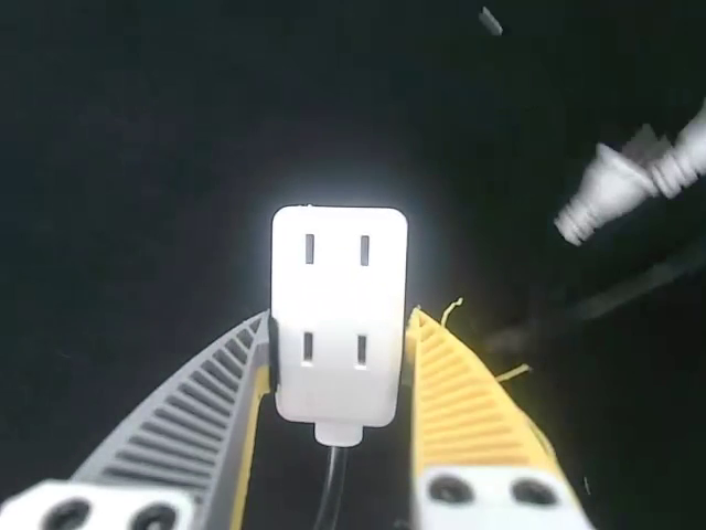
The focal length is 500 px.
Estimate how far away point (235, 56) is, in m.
0.199
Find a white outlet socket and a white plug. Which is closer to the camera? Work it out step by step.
White outlet socket: pixel (339, 277), depth ≈ 12.3 cm
White plug: pixel (618, 188), depth ≈ 20.6 cm
Compare the depths: 12.3 < 20.6
Closer to the camera: white outlet socket
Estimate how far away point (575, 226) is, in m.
0.211
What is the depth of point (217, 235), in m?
0.219
